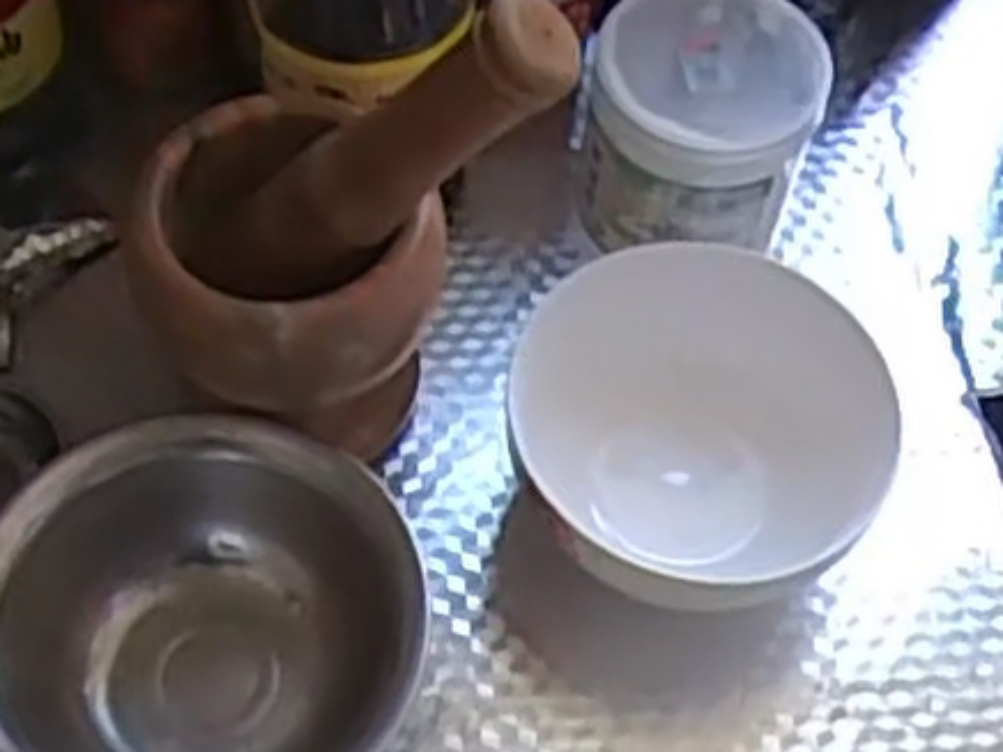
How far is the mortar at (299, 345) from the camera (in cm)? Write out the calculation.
Endpoints: (126, 214), (430, 320)
True size ≈ 11.1 cm
Size in the image = √((430 - 126)² + (320 - 214)²) = 322 px
Focal length ≈ 1590 px
Distance from the camera = focal length × true size / size in the image = 1590 × 11.1 / 322 = 54.8 cm
